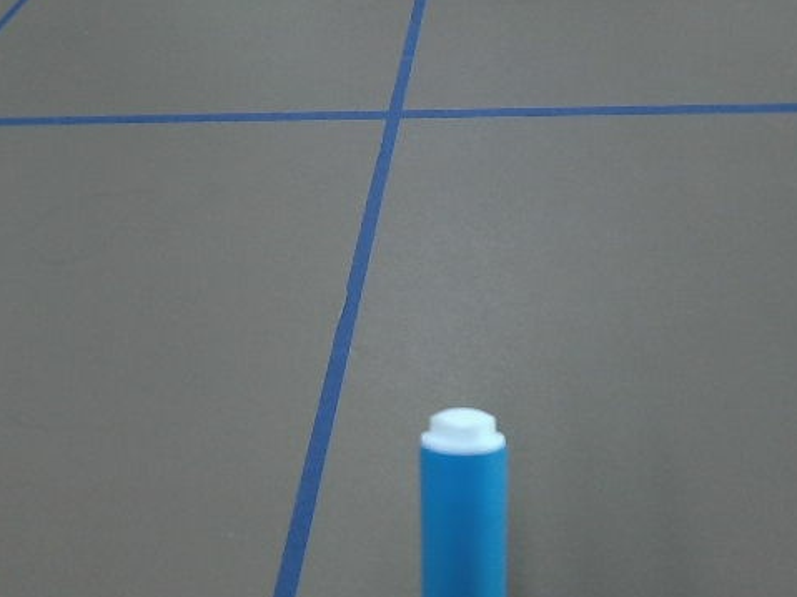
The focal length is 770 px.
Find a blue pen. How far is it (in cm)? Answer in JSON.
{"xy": [463, 446], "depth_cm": 16.8}
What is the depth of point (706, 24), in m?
0.604
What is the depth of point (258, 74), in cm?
62.1
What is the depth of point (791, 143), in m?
0.500
